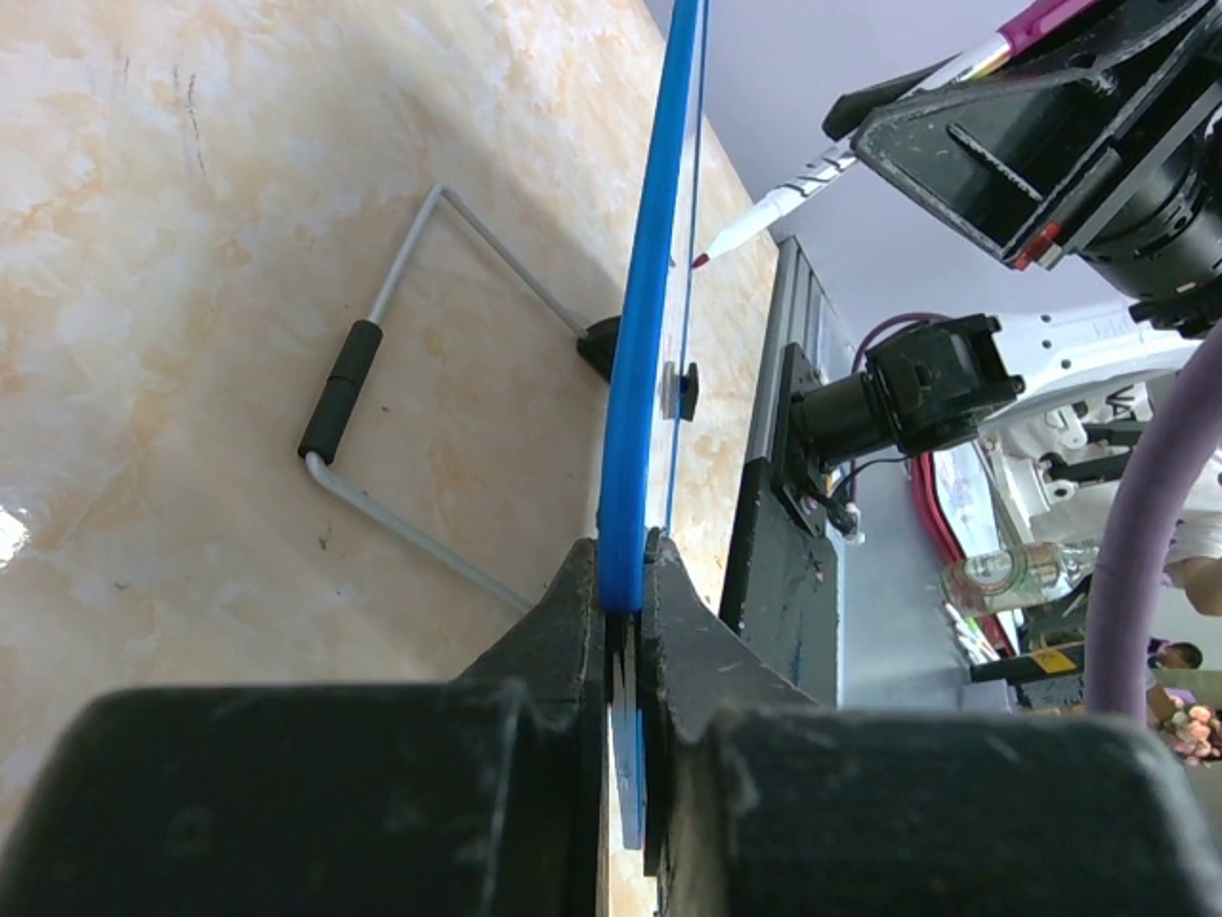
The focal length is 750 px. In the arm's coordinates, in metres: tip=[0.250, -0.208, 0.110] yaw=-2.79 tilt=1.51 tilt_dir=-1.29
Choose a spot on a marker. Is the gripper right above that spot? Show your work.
Marker: pixel (995, 56)
Spot straight below the gripper: (330, 662)
Gap right in the picture ≈ 0.073 m
Gap up in the picture ≈ 0.187 m
Picture right, in the arm's axes = (cos(yaw), sin(yaw)) = (cos(-2.79), sin(-2.79)) = (-0.939, -0.344)
Picture up, in the arm's axes = (-sin(yaw), cos(yaw)) = (0.344, -0.939)
Move = gap right * picture right + gap up * picture up = 0.073 * (-0.939, -0.344) + 0.187 * (0.344, -0.939) = (-0.004, -0.201) m
New position = tip + move = (0.250, -0.208) + (-0.004, -0.201) = (0.246, -0.409) m
Length of the move = sqrt((-0.004)^2 + (-0.201)^2) = 0.201 m
Lined up (within 0.02 m)? 0.201 >= 0.02, so no
